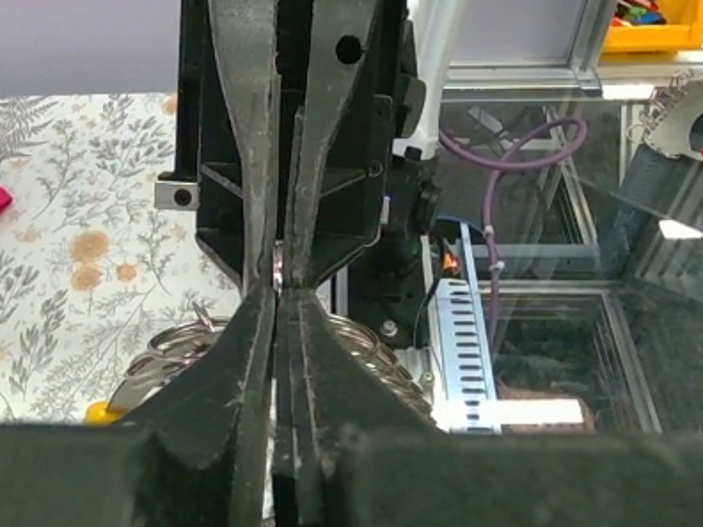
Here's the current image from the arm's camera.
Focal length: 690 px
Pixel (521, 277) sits 659 millimetres from the camera.
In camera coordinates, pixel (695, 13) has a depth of 835 millimetres.
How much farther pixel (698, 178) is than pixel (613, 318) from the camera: 110 millimetres.
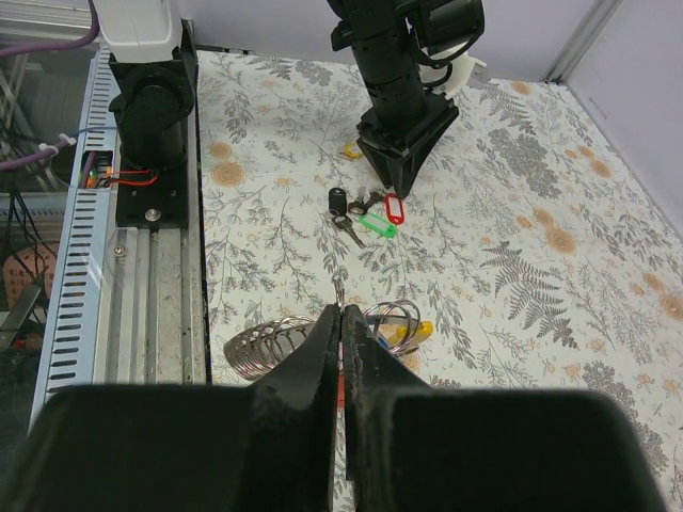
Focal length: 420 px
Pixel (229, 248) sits 443 millimetres from the camera.
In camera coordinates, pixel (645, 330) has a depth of 519 millimetres.
